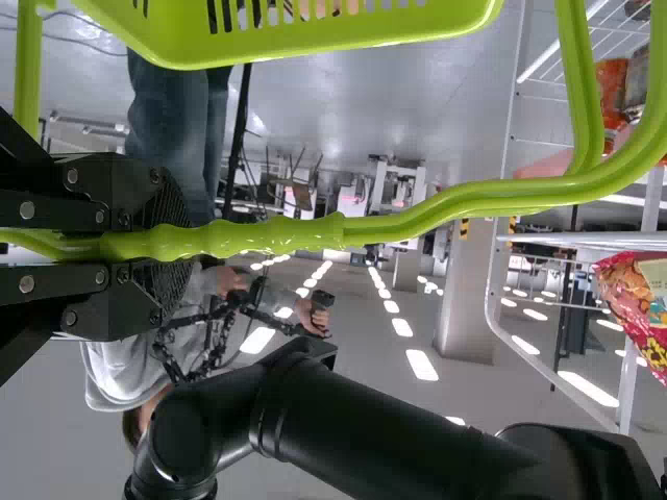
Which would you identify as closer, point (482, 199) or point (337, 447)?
point (482, 199)

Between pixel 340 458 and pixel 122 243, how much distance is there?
0.718 feet

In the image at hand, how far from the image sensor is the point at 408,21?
315 millimetres

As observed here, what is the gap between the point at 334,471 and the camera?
28.9 centimetres

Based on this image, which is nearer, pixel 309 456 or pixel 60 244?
pixel 60 244

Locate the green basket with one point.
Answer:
(312, 47)

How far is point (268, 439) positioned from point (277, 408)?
0.95 inches

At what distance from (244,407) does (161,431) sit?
0.226 feet

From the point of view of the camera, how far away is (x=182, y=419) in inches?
12.79

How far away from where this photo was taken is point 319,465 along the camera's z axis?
296 millimetres

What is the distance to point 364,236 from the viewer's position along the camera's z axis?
0.561ft

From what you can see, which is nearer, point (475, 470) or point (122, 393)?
point (475, 470)

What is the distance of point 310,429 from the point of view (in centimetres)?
30.4

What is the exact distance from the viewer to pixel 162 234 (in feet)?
0.511

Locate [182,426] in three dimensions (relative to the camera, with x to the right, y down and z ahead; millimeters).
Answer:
(-119, 144, 323)

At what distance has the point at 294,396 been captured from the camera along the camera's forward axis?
32.3cm

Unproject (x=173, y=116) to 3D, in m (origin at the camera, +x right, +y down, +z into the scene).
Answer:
(-0.392, -0.321, 1.004)

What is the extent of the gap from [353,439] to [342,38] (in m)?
0.307
